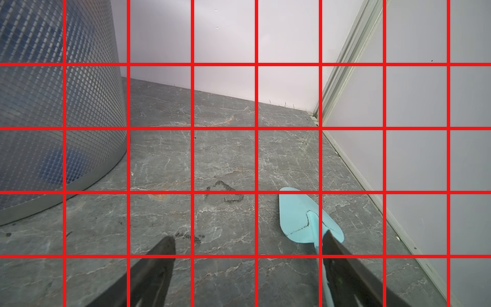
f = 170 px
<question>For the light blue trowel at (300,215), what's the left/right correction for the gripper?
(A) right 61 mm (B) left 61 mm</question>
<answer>A</answer>
